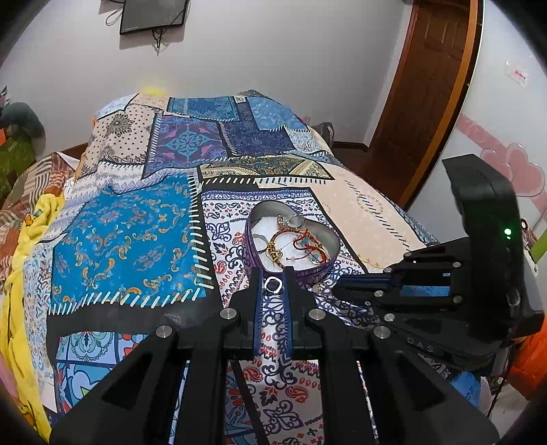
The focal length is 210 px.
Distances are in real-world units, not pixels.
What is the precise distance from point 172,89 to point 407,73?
6.491ft

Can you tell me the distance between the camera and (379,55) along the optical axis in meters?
1.320

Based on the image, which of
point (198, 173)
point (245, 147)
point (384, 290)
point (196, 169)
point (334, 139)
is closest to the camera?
point (384, 290)

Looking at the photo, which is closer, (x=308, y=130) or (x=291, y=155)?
(x=291, y=155)

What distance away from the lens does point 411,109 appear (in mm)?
1392

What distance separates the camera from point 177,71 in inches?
38.05

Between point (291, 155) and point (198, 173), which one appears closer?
point (198, 173)

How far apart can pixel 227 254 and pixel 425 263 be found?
0.191 m

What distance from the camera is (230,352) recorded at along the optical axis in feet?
0.213

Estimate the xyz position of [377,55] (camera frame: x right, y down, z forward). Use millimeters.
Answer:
(959, -1527, 1315)

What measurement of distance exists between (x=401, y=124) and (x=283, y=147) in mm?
1640

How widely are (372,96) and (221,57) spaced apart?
1.471 metres

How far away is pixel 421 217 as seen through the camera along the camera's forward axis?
1.056 meters

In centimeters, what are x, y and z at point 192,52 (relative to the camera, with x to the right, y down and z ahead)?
(-50.3, -104.0, 91.8)

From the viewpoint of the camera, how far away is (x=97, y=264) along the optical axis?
16.1cm

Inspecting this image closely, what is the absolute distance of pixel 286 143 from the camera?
61.7 centimetres

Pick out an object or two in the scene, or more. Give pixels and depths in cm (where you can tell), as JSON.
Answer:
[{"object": "patchwork bedspread", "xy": [130, 240], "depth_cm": 19.7}, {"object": "wooden door", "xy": [427, 86], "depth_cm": 115.4}, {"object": "purple heart-shaped tin", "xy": [324, 268], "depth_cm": 19.9}, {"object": "yellow cloth", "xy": [21, 291]}, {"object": "silver ring", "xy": [272, 285]}]

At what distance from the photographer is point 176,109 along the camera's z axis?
58.5cm
